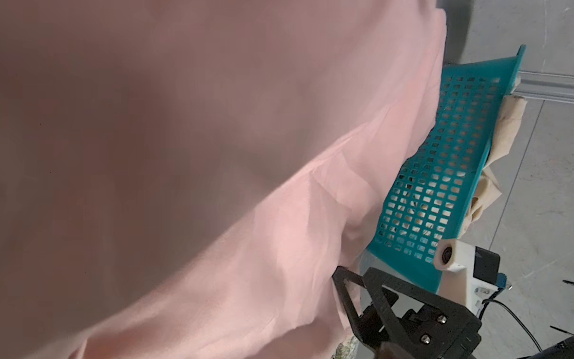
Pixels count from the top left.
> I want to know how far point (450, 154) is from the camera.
Depth: 494 millimetres.
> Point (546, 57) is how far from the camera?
I'd say 686 millimetres.
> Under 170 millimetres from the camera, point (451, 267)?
no
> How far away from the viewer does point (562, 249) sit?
Roughly 695 millimetres from the viewpoint.
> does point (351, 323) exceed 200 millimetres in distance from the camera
yes
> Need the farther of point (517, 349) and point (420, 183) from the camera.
Point (517, 349) is deeper.
